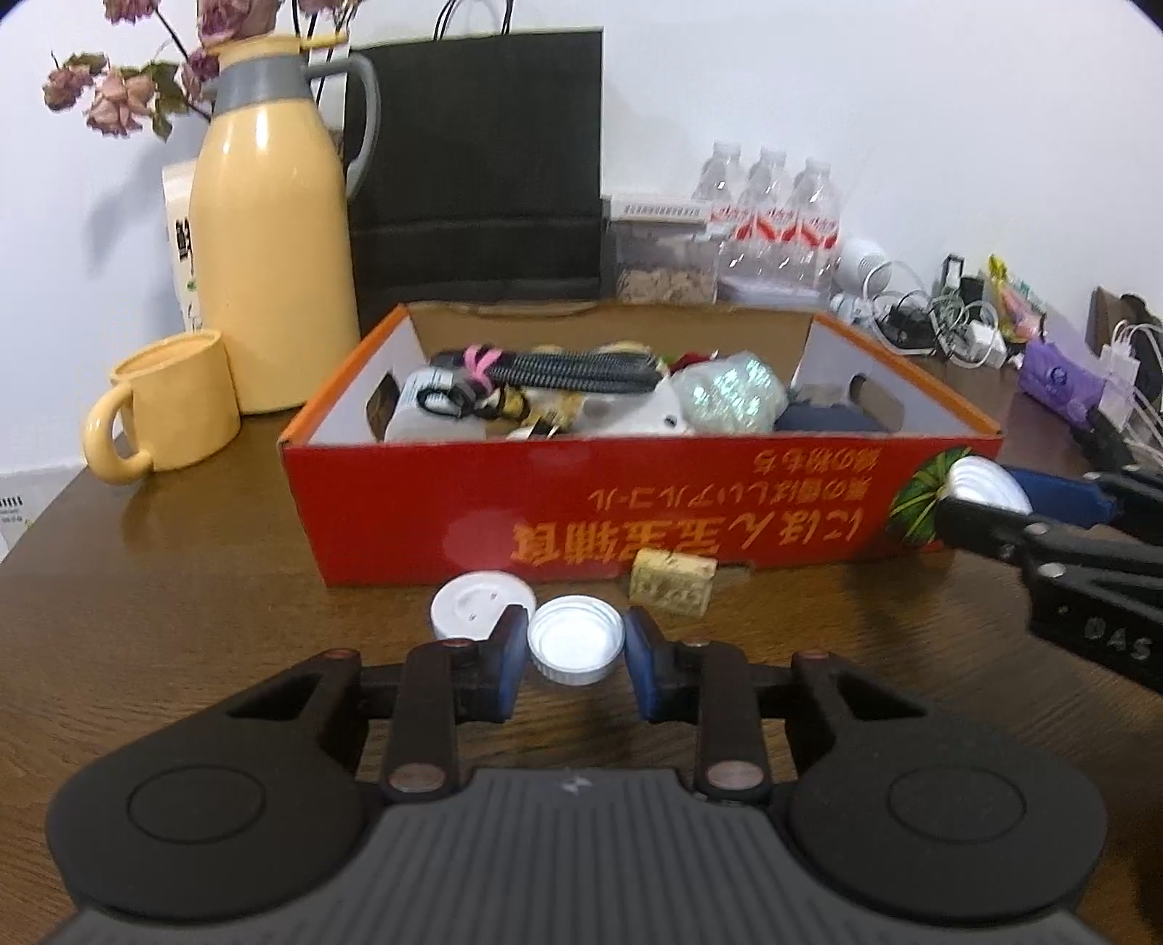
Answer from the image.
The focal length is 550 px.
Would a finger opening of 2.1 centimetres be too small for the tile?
yes

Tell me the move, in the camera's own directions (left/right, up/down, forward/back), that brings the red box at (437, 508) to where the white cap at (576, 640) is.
right 5.2 centimetres, down 3.5 centimetres, back 5.1 centimetres

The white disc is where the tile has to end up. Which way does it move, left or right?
left

